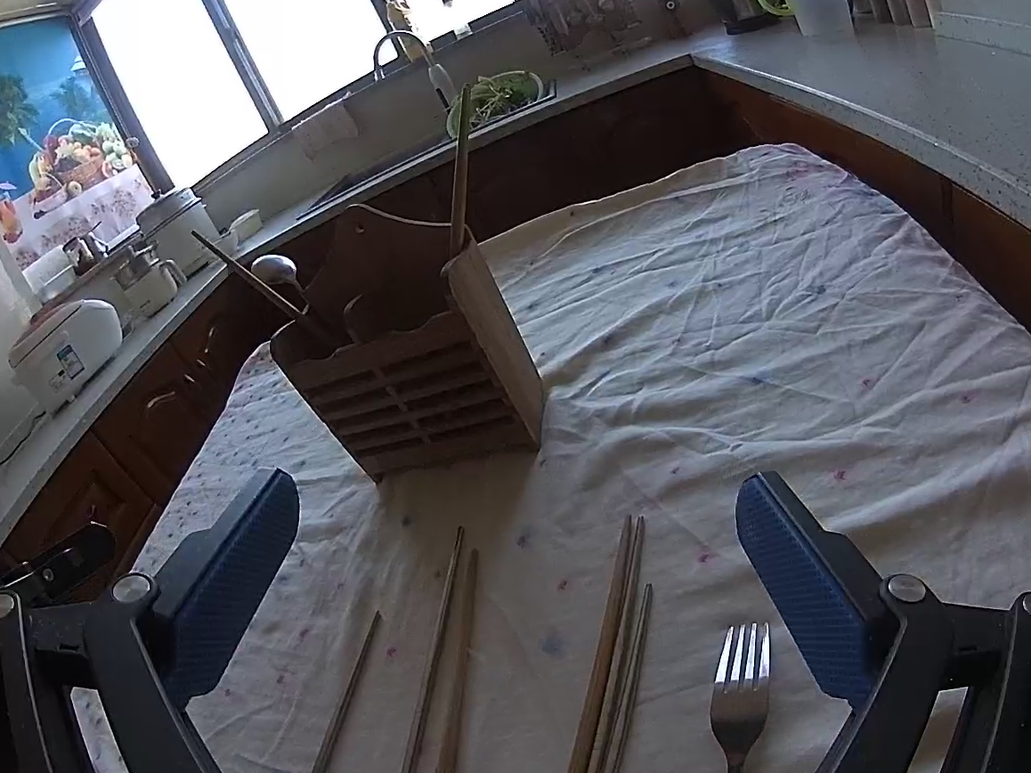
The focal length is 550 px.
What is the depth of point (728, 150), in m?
1.200
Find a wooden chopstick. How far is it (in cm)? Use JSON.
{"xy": [336, 724], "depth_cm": 22.6}
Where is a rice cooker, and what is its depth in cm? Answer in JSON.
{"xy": [59, 353], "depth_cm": 102.9}
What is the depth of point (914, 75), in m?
0.486
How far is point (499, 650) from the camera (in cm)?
24.2
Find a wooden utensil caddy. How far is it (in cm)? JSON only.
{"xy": [410, 358], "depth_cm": 33.5}
